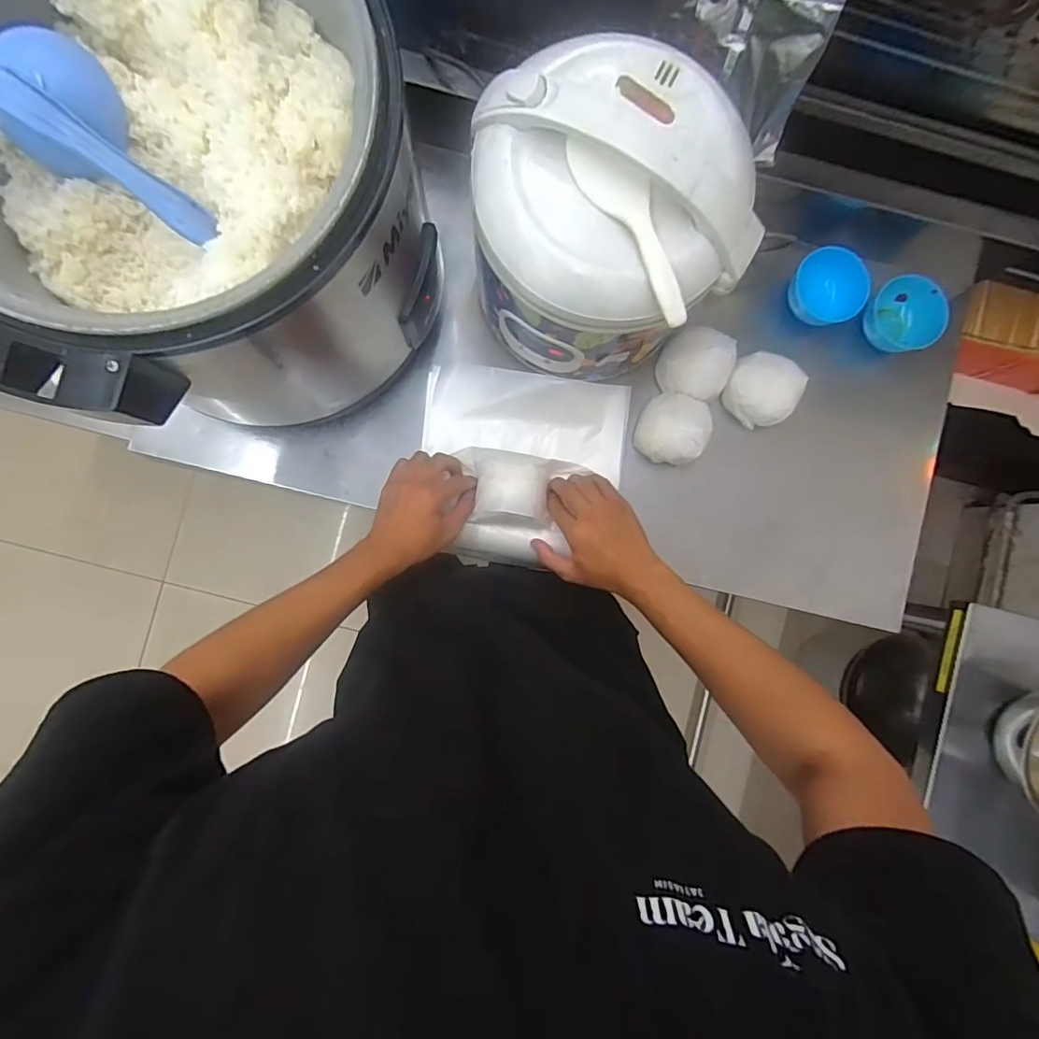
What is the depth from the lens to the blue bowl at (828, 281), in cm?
65.7
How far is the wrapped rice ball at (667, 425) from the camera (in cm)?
64.6
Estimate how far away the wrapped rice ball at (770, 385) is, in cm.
64.7
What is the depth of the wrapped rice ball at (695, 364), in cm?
64.9
